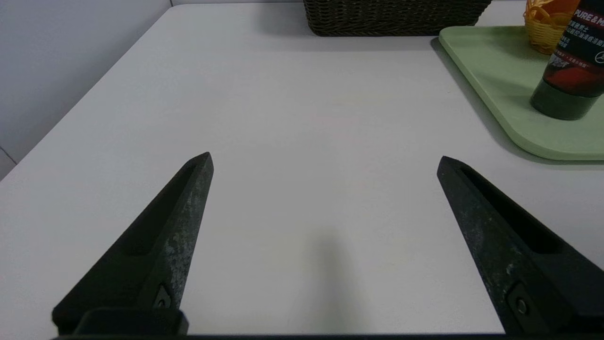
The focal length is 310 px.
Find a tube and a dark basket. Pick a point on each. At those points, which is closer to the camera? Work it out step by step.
Tube: pixel (569, 90), depth ≈ 26.8 cm
Dark basket: pixel (357, 18), depth ≈ 41.0 cm
Comparison: 26.8 < 41.0
Closer to the camera: tube
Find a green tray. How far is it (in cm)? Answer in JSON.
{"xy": [500, 64], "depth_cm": 36.6}
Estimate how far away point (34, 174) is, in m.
0.253
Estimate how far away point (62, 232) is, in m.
0.212
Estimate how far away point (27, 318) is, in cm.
17.1
